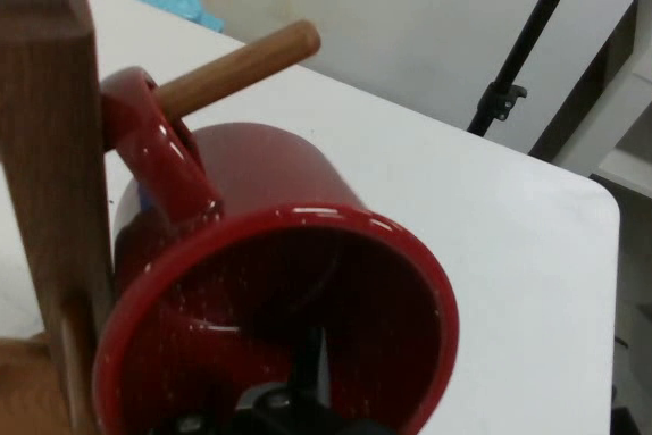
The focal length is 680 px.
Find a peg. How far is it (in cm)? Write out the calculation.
Location: (236, 67)
Endpoints: (160, 107), (317, 32)
Apparent size = √((317 − 160)² + (107 − 32)²) = 174 px
True size ≈ 4.4 cm
Depth = focal length × true size / apparent size = 680 × 4.4 / 174 = 17.2 cm
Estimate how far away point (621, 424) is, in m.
1.080
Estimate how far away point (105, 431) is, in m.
0.172
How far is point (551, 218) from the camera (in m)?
0.579
